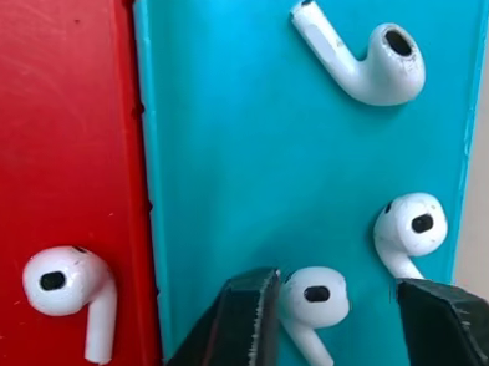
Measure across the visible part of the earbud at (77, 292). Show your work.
Physical span ≈ 2.3 cm
Opposite edges: (37, 254), (114, 328)
Apparent span = √((114 − 37)² + (328 − 254)²) = 107 px
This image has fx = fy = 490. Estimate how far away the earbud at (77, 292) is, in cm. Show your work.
Distance = focal length × physical span ÷ apparent span = 490 × 2.3 ÷ 107 = 10.5 cm
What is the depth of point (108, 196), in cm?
10.7
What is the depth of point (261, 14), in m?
0.101
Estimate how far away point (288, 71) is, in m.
0.105
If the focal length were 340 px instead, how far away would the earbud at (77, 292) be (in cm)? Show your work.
Distance = focal length × physical span ÷ apparent span = 340 × 2.3 ÷ 107 = 7.3 cm
